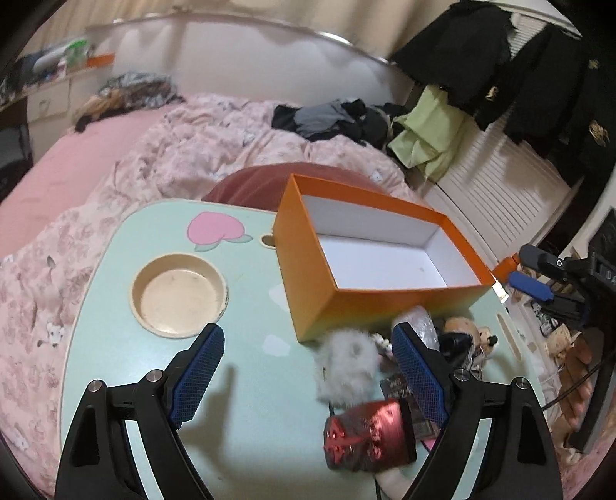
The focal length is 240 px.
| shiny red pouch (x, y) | 370,435 |
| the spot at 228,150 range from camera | 56.8cm |
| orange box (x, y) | 308,285 |
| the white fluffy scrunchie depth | 13.2cm |
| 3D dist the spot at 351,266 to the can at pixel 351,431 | can't see any can |
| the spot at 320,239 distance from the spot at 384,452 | 21.9cm |
